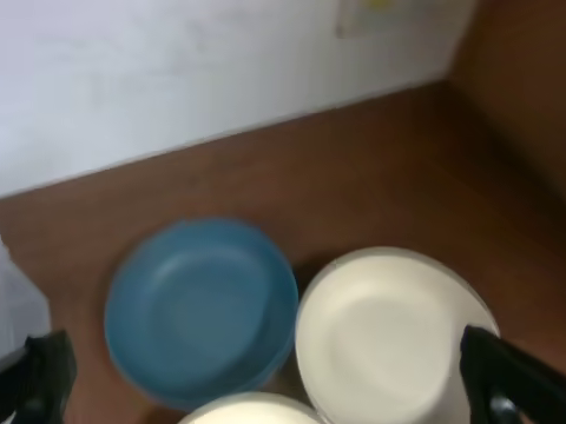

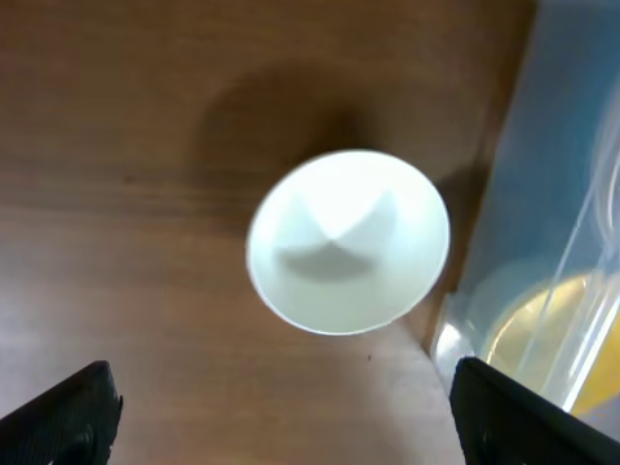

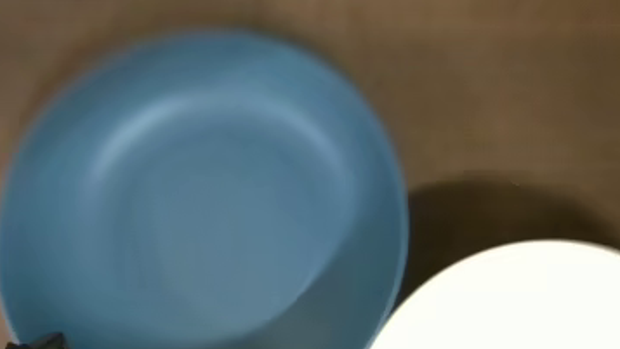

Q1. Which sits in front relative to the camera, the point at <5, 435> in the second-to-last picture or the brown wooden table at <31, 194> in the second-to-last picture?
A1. the point at <5, 435> in the second-to-last picture

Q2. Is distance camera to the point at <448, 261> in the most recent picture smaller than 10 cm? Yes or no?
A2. no

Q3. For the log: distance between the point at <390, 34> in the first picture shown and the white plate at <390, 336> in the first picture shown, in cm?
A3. 42.4 cm

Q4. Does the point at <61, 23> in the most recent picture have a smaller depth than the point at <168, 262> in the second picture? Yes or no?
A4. no

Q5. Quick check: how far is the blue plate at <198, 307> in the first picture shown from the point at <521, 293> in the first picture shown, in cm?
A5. 38.0 cm

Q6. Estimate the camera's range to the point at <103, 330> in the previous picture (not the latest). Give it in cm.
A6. 30.4 cm

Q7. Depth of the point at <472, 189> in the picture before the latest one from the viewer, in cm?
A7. 29.9 cm

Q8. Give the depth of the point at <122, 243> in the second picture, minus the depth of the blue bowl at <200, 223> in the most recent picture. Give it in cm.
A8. -4.3 cm

